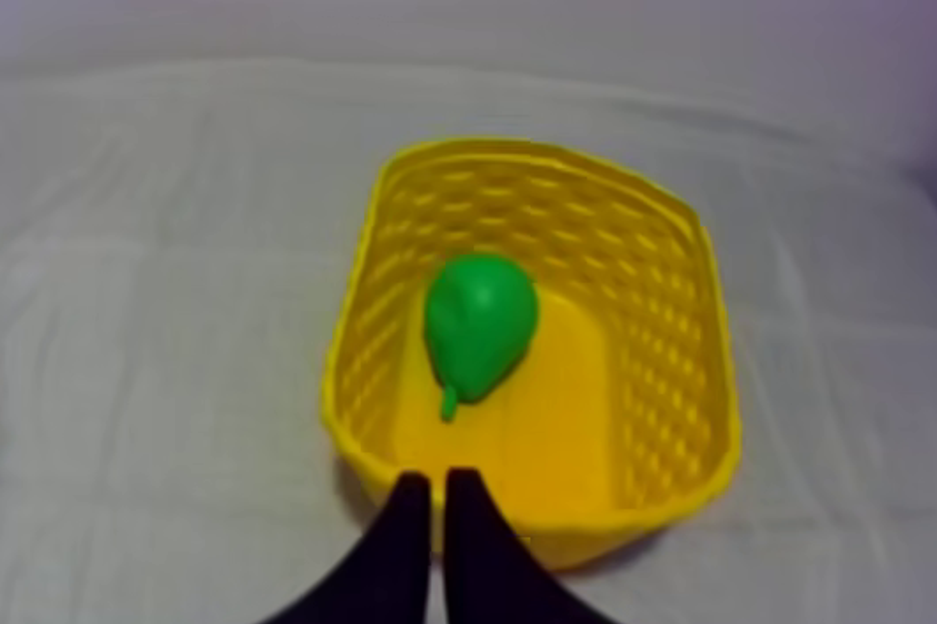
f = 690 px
Q: How far should the jaws open to grab the green pear? Tell me briefly.
A: 59 millimeters, roughly.
Q: What's the length of the vector from the green pear at pixel (x=479, y=319) to the yellow basket at pixel (x=669, y=361)? Answer in a sentence.
A: I get 104 millimeters.
